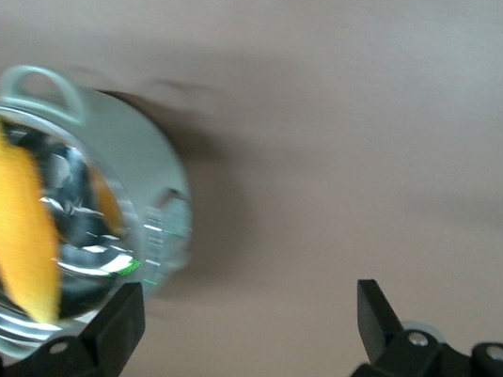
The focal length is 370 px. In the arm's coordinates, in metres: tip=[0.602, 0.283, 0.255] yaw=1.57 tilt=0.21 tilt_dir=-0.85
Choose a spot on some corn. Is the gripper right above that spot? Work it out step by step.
Corn: at (17, 227)
Going straight down, the gripper lands at: (299, 149)
Gap right in the image: about -0.234 m
Gap up in the image: about -0.040 m
Image right, in the arm's axes = (cos(yaw), sin(yaw)) = (cos(1.57), sin(1.57)) = (0.001, 1.000)
Image up, in the arm's axes = (-sin(yaw), cos(yaw)) = (-1.000, 0.001)
Move = gap right * image right + gap up * image up = -0.234 * (0.001, 1.000) + (-0.040) * (-1.000, 0.001) = (0.040, -0.234) m
Goal = tip + move = (0.602, 0.283) + (0.040, -0.234) = (0.642, 0.049) m
Length of the move = sqrt(0.040^2 + (-0.234)^2) = 0.237 m
Lined up (within 0.02 m)? 0.237 >= 0.02, so no
